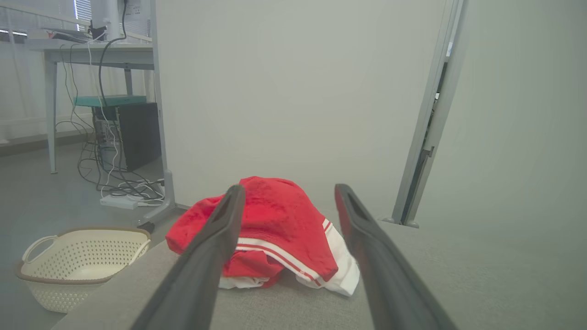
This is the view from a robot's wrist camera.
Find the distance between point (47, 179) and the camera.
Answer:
120.0 cm
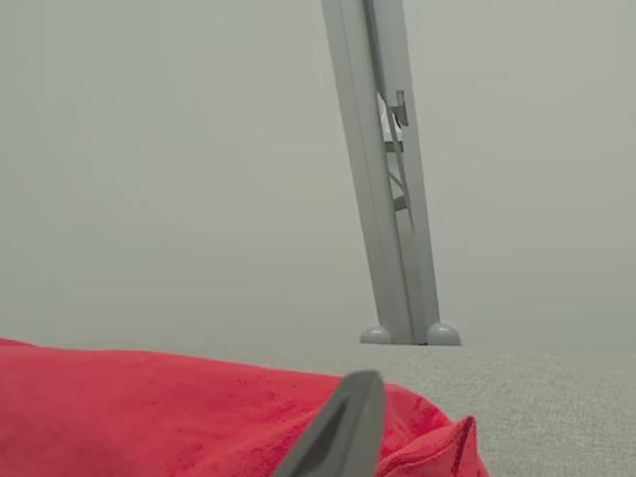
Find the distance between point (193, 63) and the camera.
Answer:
77.1 cm
